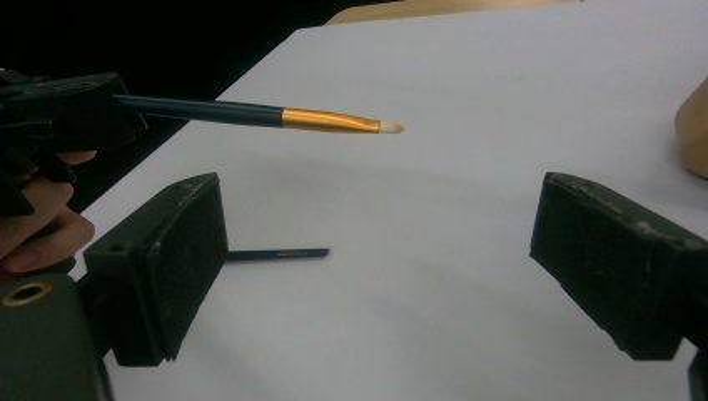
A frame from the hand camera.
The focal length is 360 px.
Q1. Say which is more distant from the camera: the spot at (x=637, y=22) or the spot at (x=598, y=244).
A1. the spot at (x=637, y=22)

Q2. Distance from the spot at (x=563, y=219) to the spot at (x=598, y=244)?
A2. approx. 0.010 m

Q3. Tell me whether the spot at (x=394, y=151) is closer to the camera than the spot at (x=563, y=219). True or false?
A3. false

Q4. Which one is more distant from the lens: the spot at (x=622, y=309) or the spot at (x=34, y=109)?
A4. the spot at (x=34, y=109)

